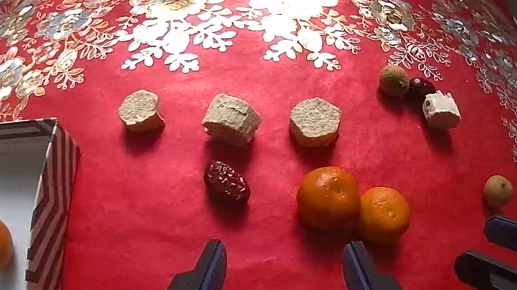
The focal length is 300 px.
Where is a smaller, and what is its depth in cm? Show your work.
Location: (315, 119)
Edges: (290, 122), (340, 122)
Apparent size = 340 - 290 = 50 px
Physical size: about 3.0 cm
Depth = focal length * physical size / apparent size = 300 * 3.0 / 50 = 18.0 cm
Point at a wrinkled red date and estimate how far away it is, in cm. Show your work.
Location: (223, 181)
Edges: (206, 168), (247, 198)
Apparent size = sqrt((247 - 206)^2 + (198 - 168)^2) = 51 px
Physical size: about 2.7 cm
Depth = focal length * physical size / apparent size = 300 * 2.7 / 51 = 15.9 cm
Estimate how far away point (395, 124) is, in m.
0.21
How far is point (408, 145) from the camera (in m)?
0.20
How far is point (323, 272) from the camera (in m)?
0.16
